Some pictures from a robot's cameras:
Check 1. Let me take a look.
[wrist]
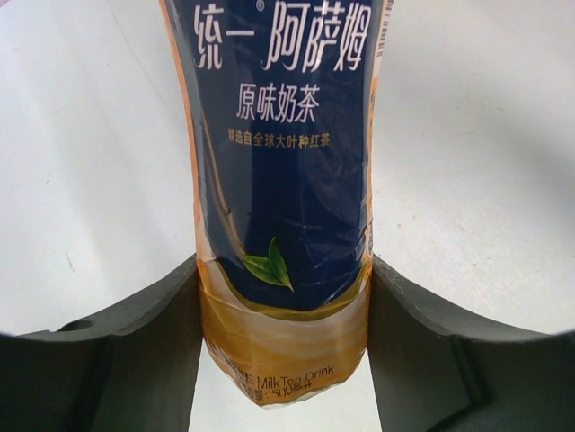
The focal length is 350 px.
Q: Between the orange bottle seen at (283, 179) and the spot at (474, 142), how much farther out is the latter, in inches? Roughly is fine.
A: The depth of the spot at (474, 142) exceeds that of the orange bottle seen at (283, 179) by 9 in.
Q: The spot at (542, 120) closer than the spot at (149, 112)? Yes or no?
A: yes
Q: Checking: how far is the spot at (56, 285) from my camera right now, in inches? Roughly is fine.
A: The depth of the spot at (56, 285) is 16 in.
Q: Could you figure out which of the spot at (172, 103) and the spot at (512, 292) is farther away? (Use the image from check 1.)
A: Of the spot at (172, 103) and the spot at (512, 292), the one farther from the camera is the spot at (172, 103).
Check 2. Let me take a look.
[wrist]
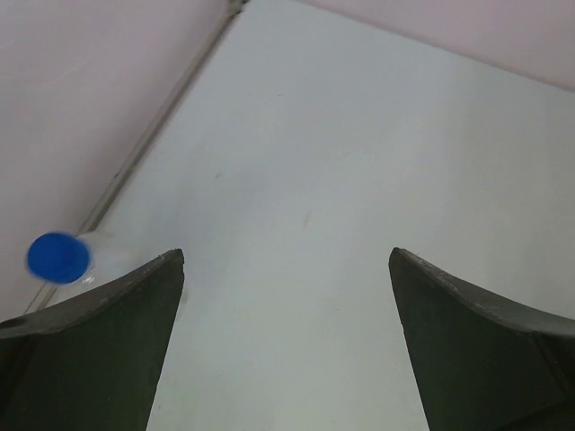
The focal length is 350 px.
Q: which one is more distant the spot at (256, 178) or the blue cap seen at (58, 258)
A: Of the spot at (256, 178) and the blue cap seen at (58, 258), the one with the larger depth is the spot at (256, 178).
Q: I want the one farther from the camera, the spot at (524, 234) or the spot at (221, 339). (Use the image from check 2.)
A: Measured from the camera, the farther of the spot at (524, 234) and the spot at (221, 339) is the spot at (524, 234).
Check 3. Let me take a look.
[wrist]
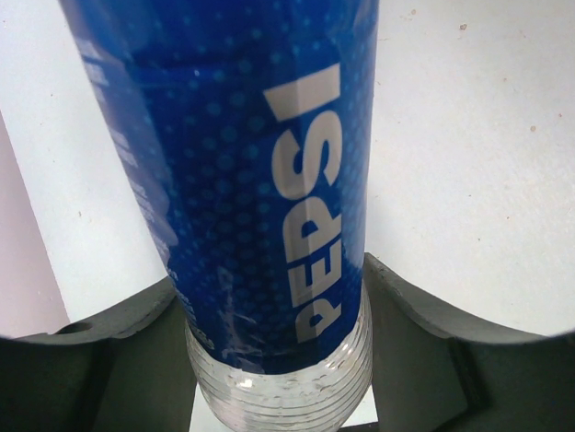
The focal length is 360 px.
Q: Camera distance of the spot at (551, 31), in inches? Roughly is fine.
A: Measured from the camera, the spot at (551, 31) is 9 in away.
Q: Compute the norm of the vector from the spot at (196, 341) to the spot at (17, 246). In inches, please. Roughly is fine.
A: The spot at (196, 341) and the spot at (17, 246) are 24 in apart.
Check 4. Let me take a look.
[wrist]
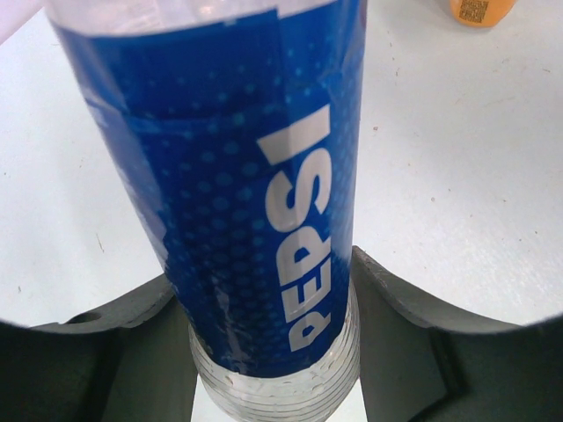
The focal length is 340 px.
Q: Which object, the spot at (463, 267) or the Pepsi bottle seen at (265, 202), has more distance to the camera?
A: Depth comparison of the spot at (463, 267) and the Pepsi bottle seen at (265, 202): the farther is the spot at (463, 267).
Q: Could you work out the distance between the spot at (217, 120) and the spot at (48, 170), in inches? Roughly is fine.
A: A straight line from the spot at (217, 120) to the spot at (48, 170) would be 21 in long.
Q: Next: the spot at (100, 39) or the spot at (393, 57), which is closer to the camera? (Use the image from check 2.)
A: In the comparison between the spot at (100, 39) and the spot at (393, 57), the closer to the camera is the spot at (100, 39).
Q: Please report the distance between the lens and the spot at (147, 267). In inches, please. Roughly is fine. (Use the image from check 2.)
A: The distance from the camera to the spot at (147, 267) is 5 in.
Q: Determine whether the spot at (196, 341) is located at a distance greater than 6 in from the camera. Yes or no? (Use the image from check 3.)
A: no
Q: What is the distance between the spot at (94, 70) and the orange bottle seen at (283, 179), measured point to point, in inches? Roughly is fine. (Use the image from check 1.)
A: Going straight from the spot at (94, 70) to the orange bottle seen at (283, 179) covers 18 in.
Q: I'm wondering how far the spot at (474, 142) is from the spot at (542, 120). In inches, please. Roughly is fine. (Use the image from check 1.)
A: The spot at (542, 120) and the spot at (474, 142) sit about 2 in from each other.
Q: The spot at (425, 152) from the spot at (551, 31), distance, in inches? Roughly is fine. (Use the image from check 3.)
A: The estimated distance from the spot at (551, 31) to the spot at (425, 152) is 4 in.
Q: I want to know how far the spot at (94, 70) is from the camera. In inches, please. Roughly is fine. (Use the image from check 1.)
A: The spot at (94, 70) lies at roughly 17 in from the camera.
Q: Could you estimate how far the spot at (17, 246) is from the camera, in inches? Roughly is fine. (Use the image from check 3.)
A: The distance between the lens and the spot at (17, 246) is 22 in.
